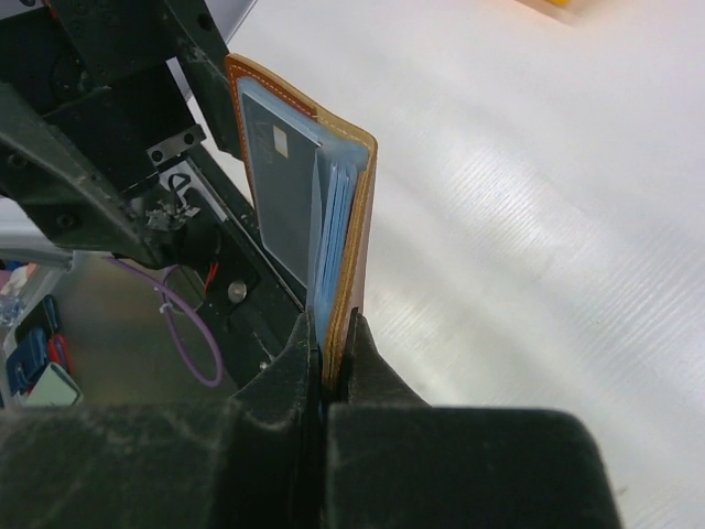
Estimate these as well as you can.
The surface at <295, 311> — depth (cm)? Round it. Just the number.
50
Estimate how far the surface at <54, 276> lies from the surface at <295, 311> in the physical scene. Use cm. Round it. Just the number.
55
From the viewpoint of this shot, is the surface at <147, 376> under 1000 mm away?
yep
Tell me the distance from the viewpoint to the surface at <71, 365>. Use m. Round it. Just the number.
0.71
